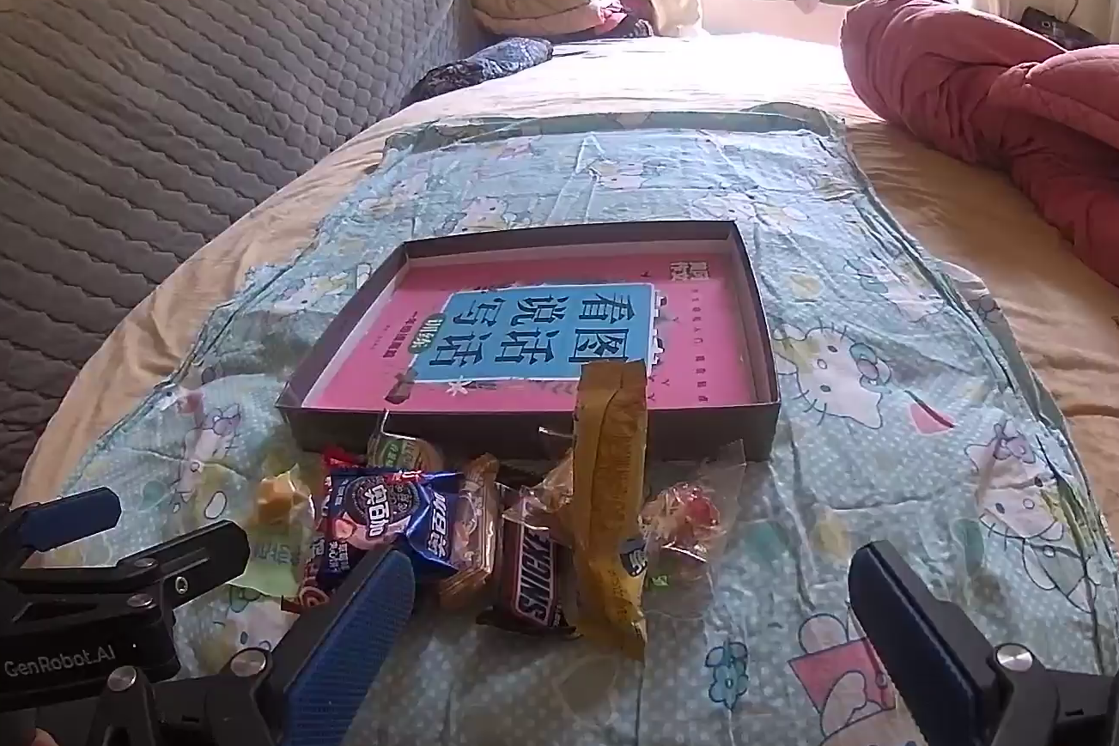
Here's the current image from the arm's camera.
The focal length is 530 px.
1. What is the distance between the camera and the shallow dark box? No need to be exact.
I'd say 27 cm.
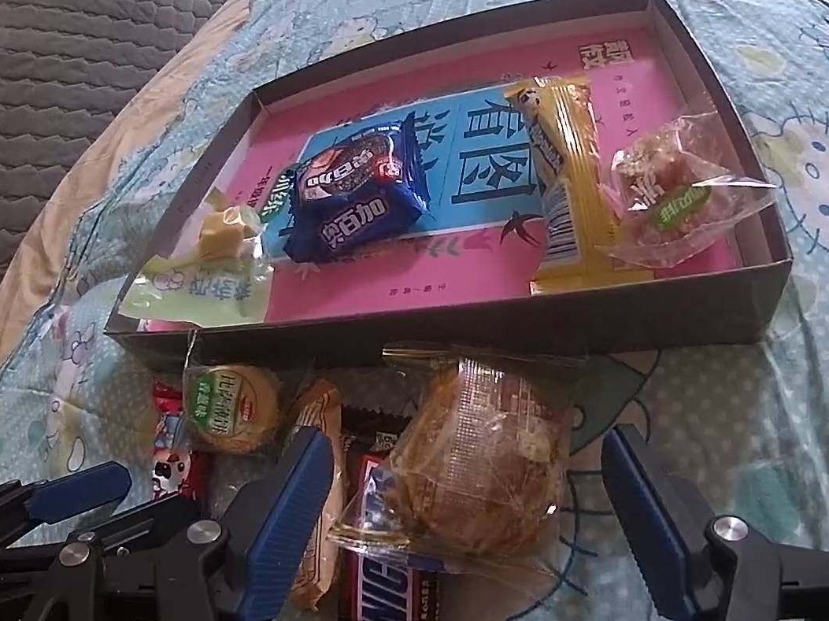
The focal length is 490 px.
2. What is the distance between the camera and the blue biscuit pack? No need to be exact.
I'd say 20 cm.
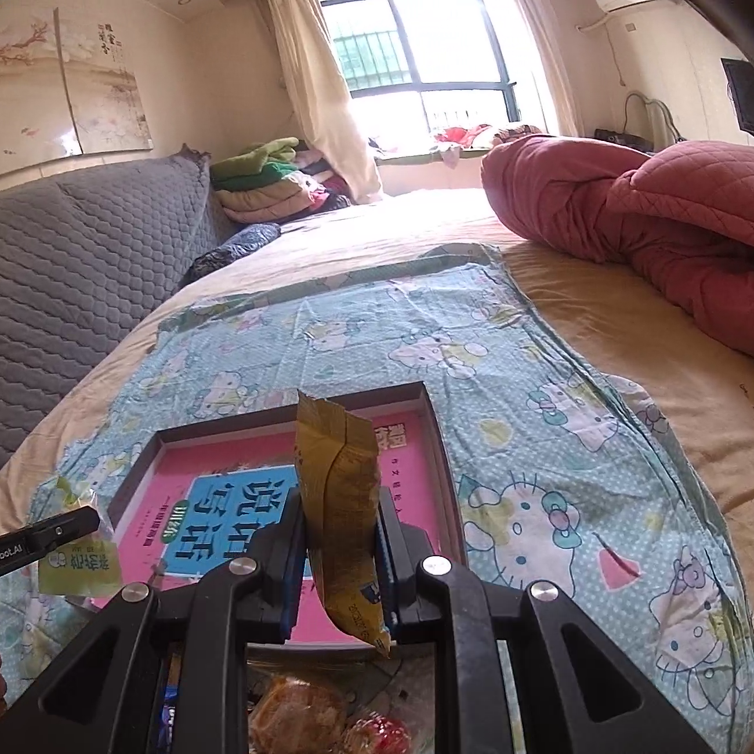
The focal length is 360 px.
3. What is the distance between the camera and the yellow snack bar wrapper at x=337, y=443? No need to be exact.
I'd say 9 cm.
